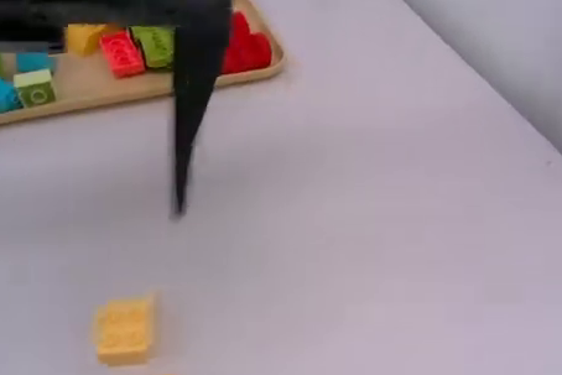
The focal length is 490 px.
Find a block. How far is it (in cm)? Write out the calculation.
Pixel: (34, 84)
Edge pixels: (17, 91), (51, 85)
Apparent span = √((51 - 17)² + (91 - 85)²) = 35 px
Physical span ≈ 3.0 cm
Depth = focal length · physical span / apparent span = 490 · 3.0 / 35 = 42.0 cm
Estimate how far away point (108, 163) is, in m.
0.421
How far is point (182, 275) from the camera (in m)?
0.354
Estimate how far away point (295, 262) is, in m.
0.364
